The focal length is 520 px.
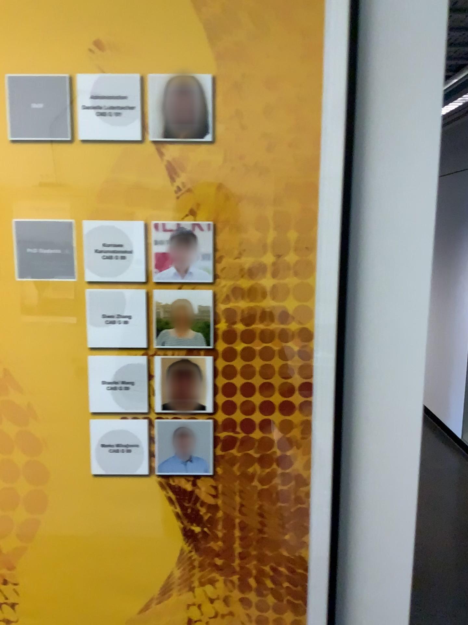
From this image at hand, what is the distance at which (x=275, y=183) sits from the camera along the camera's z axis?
63cm

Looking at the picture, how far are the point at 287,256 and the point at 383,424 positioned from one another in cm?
26

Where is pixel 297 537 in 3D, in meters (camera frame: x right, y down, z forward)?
(0.09, 0.31, 0.70)

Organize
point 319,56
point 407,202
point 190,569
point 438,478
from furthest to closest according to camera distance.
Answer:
point 438,478 > point 190,569 > point 407,202 > point 319,56

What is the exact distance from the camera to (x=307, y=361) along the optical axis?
67 cm

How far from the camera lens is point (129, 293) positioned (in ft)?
2.15

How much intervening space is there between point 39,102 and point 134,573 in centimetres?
63

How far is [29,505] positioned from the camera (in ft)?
2.29

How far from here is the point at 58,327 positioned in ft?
2.17

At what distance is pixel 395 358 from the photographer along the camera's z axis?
68 centimetres

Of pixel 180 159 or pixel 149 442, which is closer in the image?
pixel 180 159

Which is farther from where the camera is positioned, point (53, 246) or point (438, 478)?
point (438, 478)

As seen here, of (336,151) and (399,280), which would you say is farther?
(399,280)

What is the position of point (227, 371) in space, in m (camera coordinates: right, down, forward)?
(-0.01, 0.08, 0.67)

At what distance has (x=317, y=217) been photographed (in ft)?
2.08

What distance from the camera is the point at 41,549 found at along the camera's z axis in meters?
0.70

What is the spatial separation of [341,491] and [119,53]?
2.07 feet

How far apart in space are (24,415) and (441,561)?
8.73 feet

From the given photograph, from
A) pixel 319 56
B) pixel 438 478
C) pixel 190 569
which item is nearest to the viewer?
pixel 319 56

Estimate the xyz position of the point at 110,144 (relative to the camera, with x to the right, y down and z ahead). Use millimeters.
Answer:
(-149, -195, 626)

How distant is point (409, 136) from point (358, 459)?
1.40 ft

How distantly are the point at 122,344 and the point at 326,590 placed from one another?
1.49 feet

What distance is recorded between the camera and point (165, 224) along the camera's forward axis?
0.64 meters
